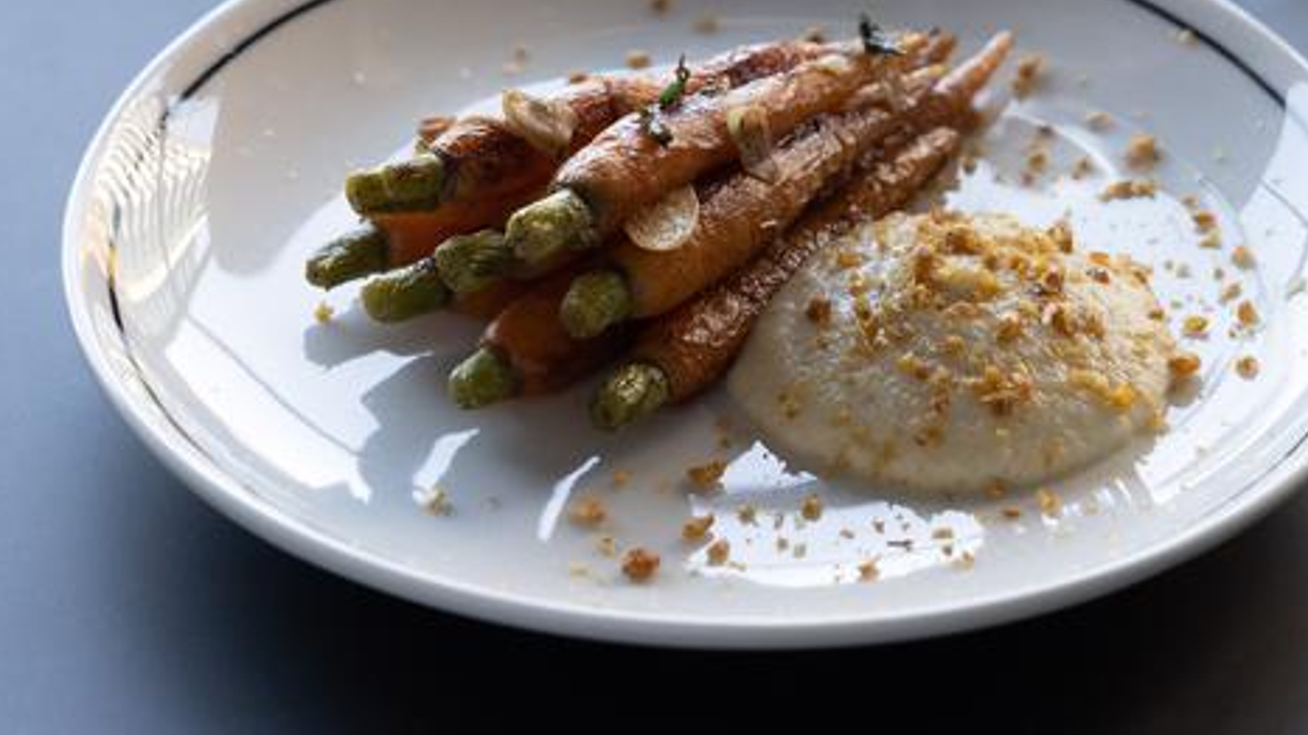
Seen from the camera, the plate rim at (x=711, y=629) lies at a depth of five hundred twenty millimetres.
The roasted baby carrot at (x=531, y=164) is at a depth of six hundred fourteen millimetres.
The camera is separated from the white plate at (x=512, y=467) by five hundred seventy-six millimetres.
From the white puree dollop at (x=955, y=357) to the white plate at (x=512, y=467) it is seventy-six millimetres.
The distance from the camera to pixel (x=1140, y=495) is five hundred seventy-two millimetres.
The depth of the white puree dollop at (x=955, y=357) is five hundred eighty-five millimetres.
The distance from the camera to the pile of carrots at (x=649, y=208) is six hundred three millimetres.
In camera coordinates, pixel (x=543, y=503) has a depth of five hundred sixty-eight millimetres.
